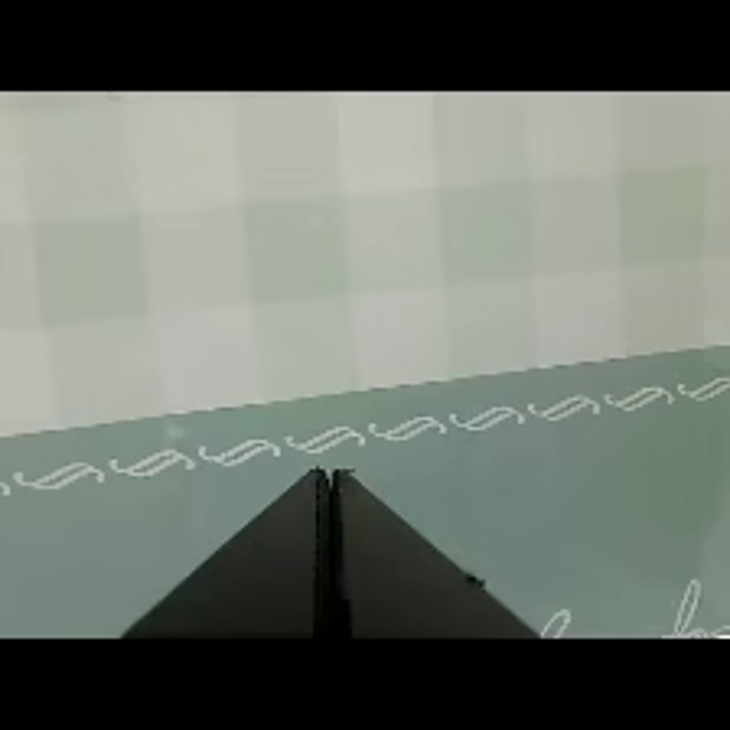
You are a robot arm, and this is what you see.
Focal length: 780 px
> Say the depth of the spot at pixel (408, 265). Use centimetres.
~32.2 cm
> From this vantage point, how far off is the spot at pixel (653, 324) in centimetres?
~34.6 cm
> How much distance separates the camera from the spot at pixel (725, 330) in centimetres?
~35.3 cm
